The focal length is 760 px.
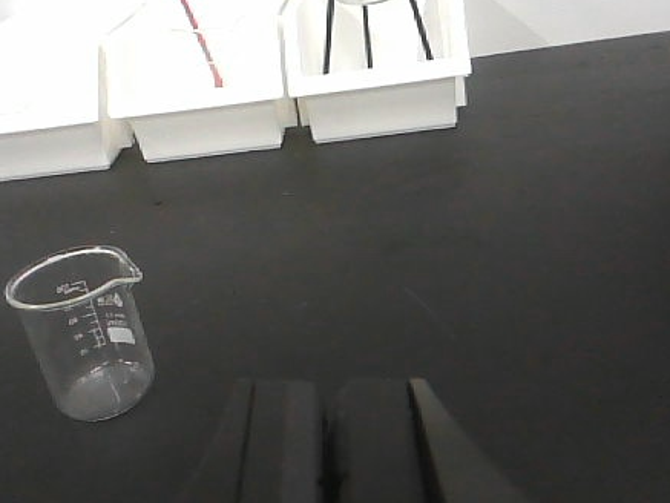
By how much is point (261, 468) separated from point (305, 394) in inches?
0.69

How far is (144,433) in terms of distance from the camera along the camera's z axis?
1.225 feet

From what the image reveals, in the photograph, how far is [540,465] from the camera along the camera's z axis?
0.32 meters

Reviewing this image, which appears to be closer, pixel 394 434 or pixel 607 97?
pixel 394 434

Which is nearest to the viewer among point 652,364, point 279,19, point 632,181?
point 652,364

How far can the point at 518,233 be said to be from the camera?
1.615 feet

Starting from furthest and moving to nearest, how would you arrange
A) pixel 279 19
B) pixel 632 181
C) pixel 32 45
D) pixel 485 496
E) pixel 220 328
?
pixel 32 45
pixel 279 19
pixel 632 181
pixel 220 328
pixel 485 496

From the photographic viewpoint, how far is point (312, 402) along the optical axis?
0.10 meters

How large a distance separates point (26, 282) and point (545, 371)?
26.1cm

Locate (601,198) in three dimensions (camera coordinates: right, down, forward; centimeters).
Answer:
(18.1, -3.6, 51.7)

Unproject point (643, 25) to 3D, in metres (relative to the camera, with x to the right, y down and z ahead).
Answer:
(0.335, -0.246, 0.826)

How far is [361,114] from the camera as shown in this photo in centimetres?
65.8

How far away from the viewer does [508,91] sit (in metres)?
0.73

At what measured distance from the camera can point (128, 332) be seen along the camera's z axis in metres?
0.38

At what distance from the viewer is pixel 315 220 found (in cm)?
55.0

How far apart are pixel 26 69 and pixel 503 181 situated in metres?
0.54

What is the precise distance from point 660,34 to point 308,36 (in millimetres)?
396

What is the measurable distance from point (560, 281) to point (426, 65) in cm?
25.9

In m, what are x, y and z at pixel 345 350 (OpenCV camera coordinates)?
(0.006, 0.053, 0.409)

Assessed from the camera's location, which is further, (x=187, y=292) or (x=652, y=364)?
(x=187, y=292)

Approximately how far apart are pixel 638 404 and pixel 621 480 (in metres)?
0.05

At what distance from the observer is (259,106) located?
25.83 inches

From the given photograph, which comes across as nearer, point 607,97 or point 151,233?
point 151,233
